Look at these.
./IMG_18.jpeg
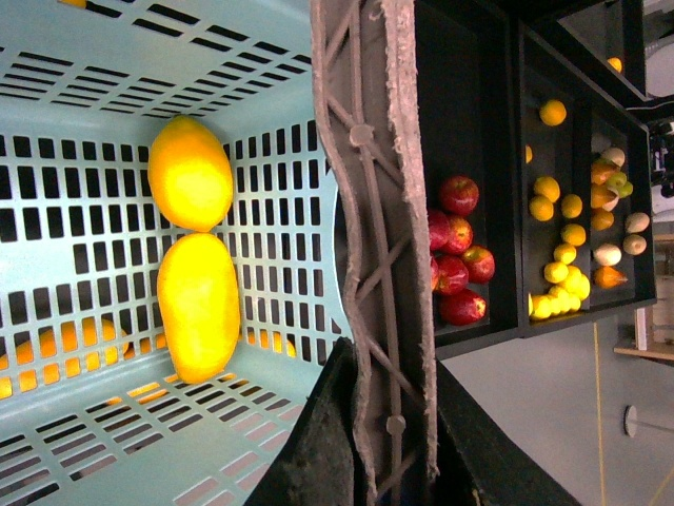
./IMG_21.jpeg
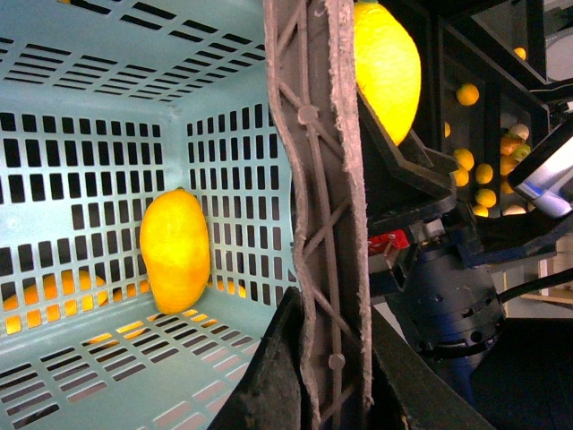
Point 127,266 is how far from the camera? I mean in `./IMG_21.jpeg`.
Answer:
About 33.1 cm
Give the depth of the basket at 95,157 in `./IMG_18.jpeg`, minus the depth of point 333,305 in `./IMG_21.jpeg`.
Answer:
23.1 cm
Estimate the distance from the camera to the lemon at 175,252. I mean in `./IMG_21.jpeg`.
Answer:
About 31.1 cm
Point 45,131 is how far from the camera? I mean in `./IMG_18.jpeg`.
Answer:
About 27.2 cm
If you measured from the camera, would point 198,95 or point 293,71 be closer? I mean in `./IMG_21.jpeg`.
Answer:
Point 293,71
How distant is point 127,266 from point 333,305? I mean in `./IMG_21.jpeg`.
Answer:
About 30.4 cm
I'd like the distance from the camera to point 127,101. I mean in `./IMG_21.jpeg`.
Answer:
About 30.7 cm
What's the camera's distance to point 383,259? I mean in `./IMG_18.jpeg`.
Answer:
About 7.0 cm
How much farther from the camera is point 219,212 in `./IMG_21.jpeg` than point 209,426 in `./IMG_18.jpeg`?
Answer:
5.9 cm
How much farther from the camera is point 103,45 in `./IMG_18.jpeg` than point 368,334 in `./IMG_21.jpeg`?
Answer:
12.5 cm
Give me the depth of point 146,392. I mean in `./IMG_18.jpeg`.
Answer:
About 30.6 cm
